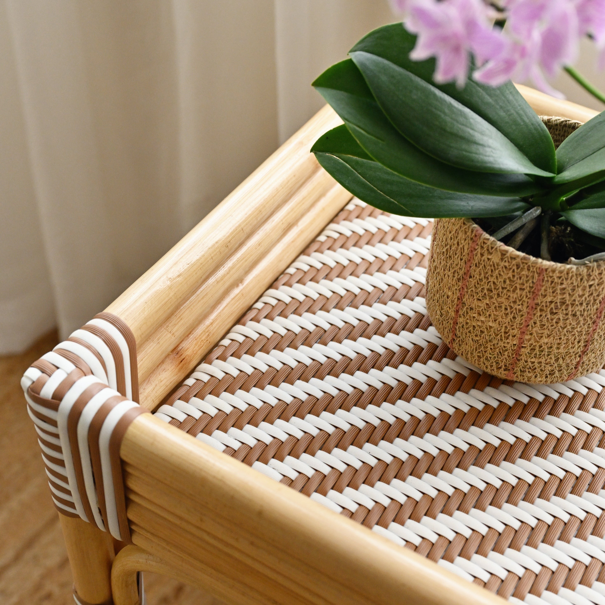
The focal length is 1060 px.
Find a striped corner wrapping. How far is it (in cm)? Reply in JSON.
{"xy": [86, 420], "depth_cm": 58.6}
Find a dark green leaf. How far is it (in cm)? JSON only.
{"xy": [399, 147], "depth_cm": 56.8}
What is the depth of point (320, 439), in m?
0.671
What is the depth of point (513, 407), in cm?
68.8
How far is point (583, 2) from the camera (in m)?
0.449
